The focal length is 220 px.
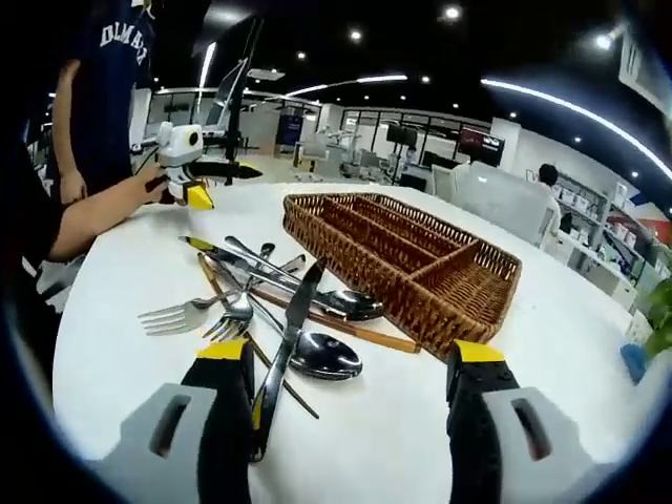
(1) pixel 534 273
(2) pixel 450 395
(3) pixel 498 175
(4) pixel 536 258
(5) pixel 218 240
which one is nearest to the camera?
(2) pixel 450 395

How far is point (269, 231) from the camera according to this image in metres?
0.342

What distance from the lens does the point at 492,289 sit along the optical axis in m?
0.288

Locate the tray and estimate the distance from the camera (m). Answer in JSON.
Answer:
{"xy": [404, 263], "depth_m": 0.286}

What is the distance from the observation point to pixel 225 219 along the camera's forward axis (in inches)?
13.69

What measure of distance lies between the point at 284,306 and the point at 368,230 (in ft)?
0.580

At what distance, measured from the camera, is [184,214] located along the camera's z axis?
0.331 metres

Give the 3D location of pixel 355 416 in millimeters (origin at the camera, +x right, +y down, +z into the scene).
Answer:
(5, 116, 118)

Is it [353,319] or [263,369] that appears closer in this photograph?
[263,369]

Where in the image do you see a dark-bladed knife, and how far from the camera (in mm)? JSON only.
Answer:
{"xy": [286, 341], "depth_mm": 156}

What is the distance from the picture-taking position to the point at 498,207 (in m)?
0.824

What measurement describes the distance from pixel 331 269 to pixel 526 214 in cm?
92.1

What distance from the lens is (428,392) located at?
141mm

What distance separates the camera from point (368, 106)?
493.9 cm

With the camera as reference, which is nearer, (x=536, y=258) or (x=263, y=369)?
(x=263, y=369)

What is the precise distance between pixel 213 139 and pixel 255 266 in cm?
52.4

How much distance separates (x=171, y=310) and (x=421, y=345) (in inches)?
9.35

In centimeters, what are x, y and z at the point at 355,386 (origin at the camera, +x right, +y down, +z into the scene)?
(0.6, 10.5, 14.0)

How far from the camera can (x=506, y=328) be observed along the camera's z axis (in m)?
0.223
